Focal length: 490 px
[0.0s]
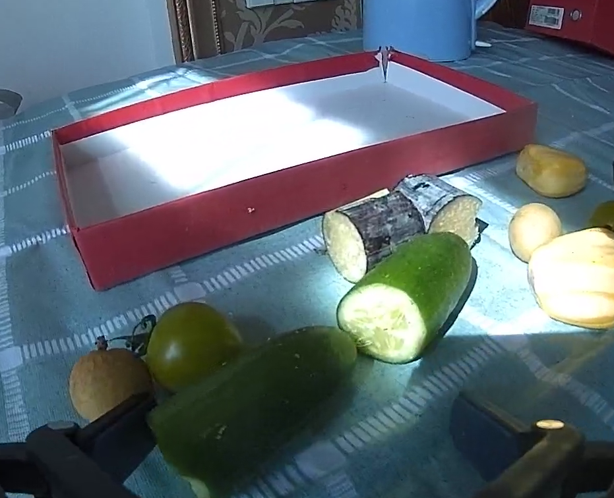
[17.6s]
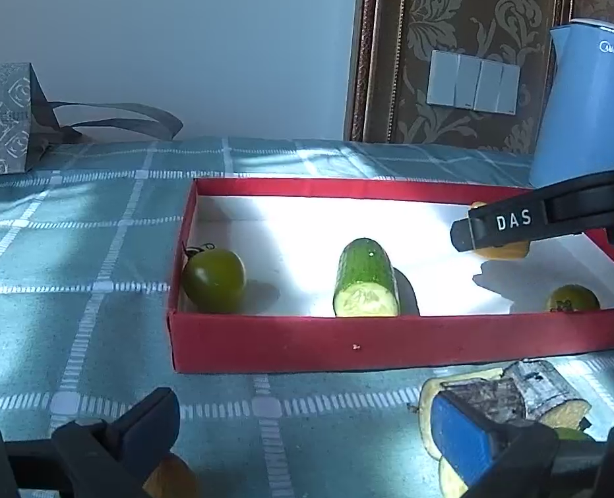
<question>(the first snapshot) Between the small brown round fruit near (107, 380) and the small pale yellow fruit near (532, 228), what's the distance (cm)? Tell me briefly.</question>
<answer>Estimated: 19.1 cm.</answer>
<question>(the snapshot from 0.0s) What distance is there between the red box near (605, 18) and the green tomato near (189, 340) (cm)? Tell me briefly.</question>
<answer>Roughly 79.9 cm.</answer>
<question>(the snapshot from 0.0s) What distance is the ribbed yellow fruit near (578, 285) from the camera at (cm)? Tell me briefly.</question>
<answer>Roughly 18.1 cm from the viewpoint.</answer>
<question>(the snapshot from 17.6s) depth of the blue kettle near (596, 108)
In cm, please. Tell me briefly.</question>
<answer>Approximately 49.4 cm.</answer>
